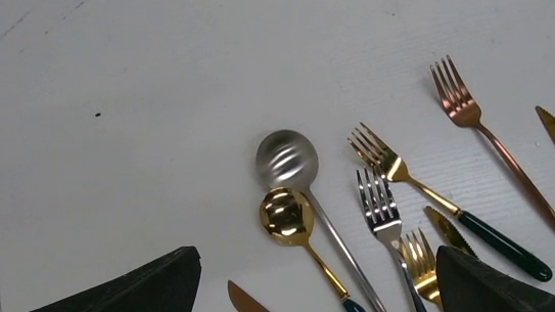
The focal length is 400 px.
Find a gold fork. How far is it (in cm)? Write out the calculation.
Pixel: (366, 143)
Opposite edges: (352, 134), (543, 281)
Size in the image = √((543 - 352)² + (281 - 134)²) = 241 px
Actual size ≈ 18.8 cm
Depth = focal length × actual size / size in the image = 400 × 18.8 / 241 = 31.2 cm
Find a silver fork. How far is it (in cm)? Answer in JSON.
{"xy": [378, 203], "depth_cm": 32.2}
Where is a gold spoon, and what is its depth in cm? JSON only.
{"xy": [284, 211], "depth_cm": 30.1}
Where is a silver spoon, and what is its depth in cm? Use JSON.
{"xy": [287, 157], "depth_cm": 30.9}
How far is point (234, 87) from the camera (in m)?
0.346
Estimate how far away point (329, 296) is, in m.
0.310
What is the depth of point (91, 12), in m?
0.361
